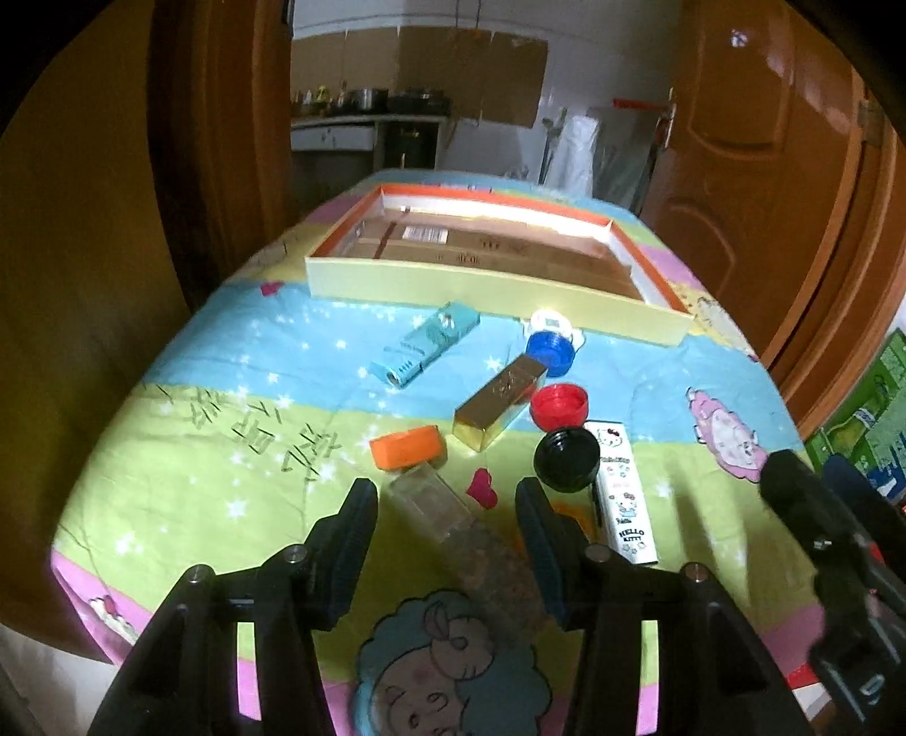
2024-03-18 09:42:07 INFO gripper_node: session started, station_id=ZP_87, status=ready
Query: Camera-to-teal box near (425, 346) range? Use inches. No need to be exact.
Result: 8
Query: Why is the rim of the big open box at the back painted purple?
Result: It isn't purple; the rim is orange.
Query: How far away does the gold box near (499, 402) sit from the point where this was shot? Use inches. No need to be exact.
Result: 6
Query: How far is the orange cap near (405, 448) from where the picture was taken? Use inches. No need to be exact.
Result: 5
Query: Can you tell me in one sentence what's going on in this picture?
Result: A black two-fingered gripper is held over a colourful cartoon-patterned cloth scattered with small boxes and round caps, with a shallow open box behind them and a kitchen area in the background.
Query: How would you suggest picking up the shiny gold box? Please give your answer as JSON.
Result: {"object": "shiny gold box", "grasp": "close the fingers across its narrow sides near the middle", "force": "gentle", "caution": "avoid knocking the caps next to it"}
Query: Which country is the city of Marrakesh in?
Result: Marrakesh is in Morocco.
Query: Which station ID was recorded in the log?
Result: ZP_87
